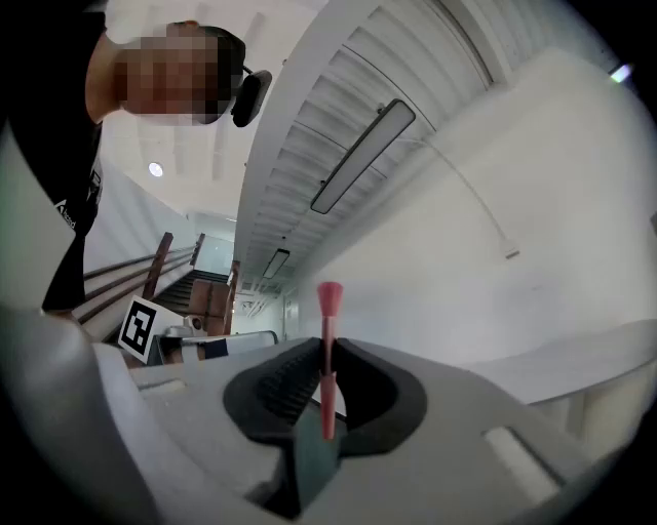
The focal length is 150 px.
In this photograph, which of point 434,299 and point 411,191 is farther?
point 411,191

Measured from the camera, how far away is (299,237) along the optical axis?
282.8 centimetres

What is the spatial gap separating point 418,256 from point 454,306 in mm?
511

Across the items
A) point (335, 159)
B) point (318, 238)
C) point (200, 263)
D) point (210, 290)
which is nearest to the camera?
point (210, 290)

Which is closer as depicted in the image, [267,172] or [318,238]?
[267,172]

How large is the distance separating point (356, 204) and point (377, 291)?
1.328 metres

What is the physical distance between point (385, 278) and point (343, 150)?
1.443 meters

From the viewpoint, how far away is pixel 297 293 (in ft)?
11.395

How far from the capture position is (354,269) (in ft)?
6.432

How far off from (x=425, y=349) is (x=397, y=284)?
0.613m

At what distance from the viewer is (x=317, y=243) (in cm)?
304.6

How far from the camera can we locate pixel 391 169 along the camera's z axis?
5.546ft

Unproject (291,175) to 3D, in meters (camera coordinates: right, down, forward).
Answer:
(-0.460, -1.033, 1.707)

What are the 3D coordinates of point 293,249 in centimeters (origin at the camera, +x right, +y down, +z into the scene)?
(-75.4, -24.0, 318.6)

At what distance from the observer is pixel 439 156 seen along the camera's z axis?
45.69 inches

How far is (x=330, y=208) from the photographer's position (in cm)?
170.2

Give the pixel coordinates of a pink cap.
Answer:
(330, 349)

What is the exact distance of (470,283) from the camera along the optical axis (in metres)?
0.855
